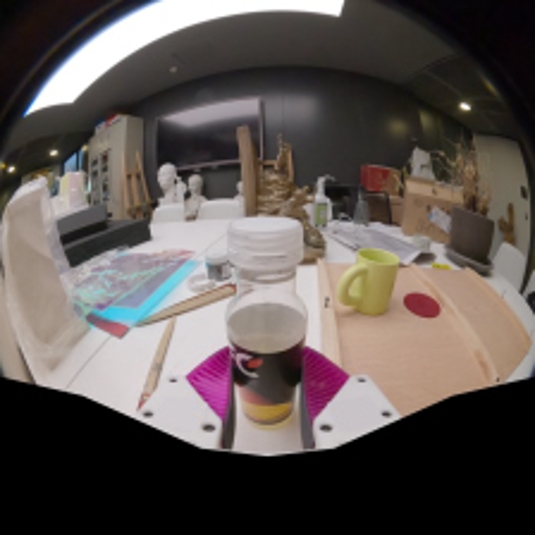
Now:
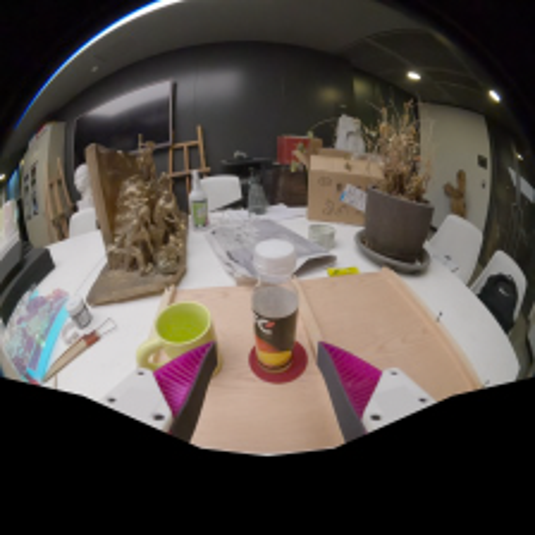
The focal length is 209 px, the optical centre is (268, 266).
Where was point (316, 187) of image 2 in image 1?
[412, 207]
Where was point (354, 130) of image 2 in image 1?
[426, 163]
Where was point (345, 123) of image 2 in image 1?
[418, 155]
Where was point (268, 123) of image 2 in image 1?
[351, 151]
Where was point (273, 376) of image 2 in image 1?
[423, 313]
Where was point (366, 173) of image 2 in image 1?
[448, 197]
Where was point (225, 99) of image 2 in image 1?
[311, 123]
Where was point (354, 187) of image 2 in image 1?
[439, 209]
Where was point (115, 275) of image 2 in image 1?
hidden
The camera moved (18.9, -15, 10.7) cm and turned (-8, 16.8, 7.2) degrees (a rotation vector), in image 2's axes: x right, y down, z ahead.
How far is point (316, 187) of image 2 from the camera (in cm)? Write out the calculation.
Match in image 1: (412, 207)
Lens distortion: too large to triangulate
Depth by eye: about 78.2 cm
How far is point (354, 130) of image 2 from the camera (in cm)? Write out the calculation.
Match in image 1: (426, 163)
Lens distortion: too large to triangulate
Depth by eye: about 177.1 cm
